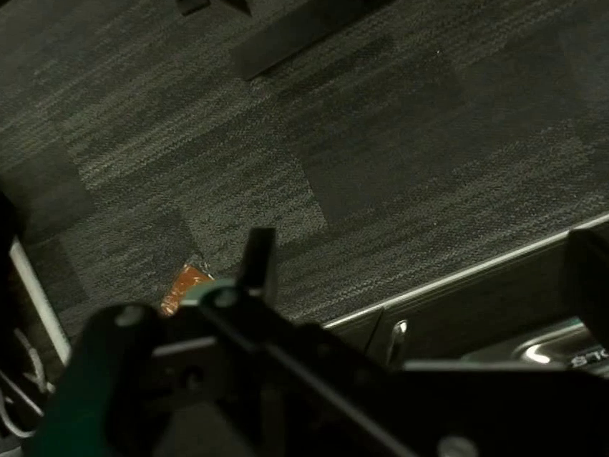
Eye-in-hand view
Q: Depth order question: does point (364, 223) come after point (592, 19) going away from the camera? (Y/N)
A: Y
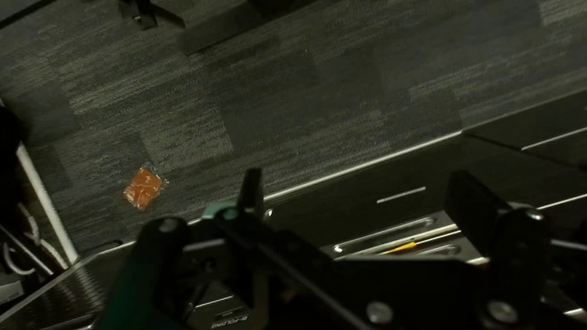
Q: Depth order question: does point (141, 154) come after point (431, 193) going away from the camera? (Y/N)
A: Y
